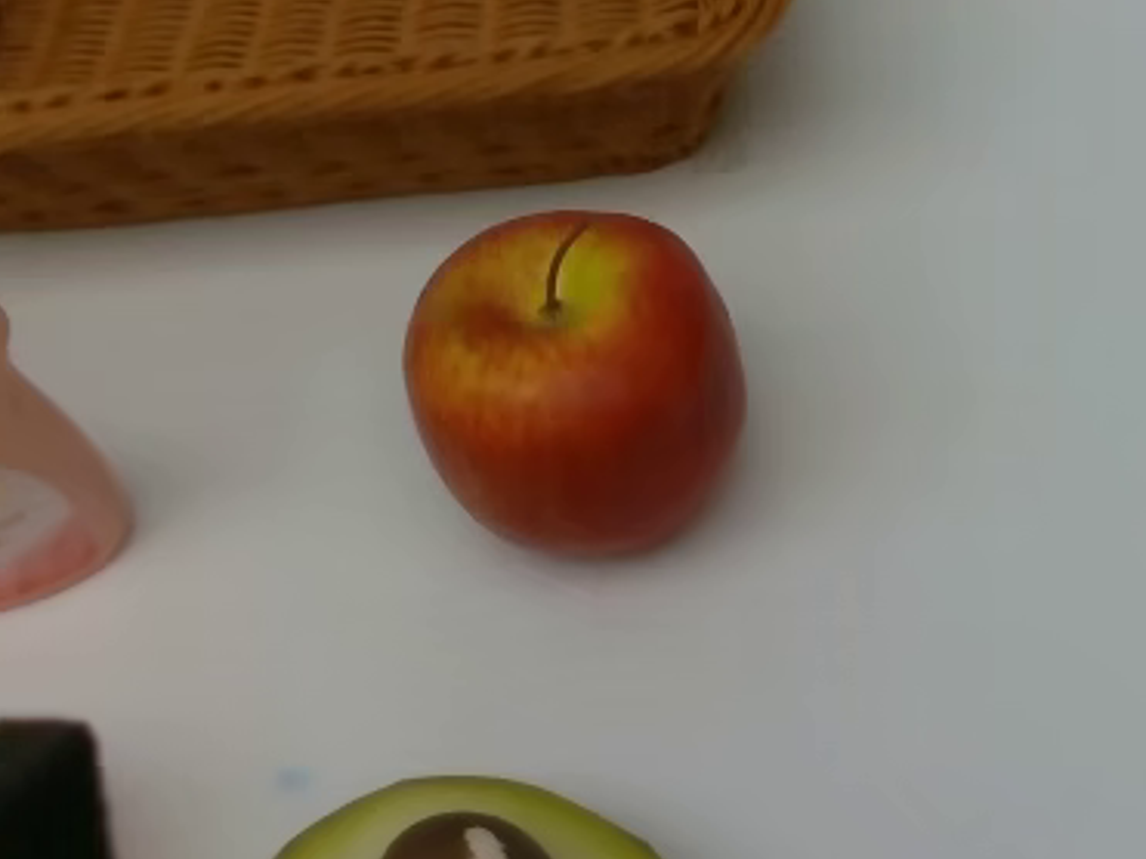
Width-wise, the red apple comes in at 7.7cm.
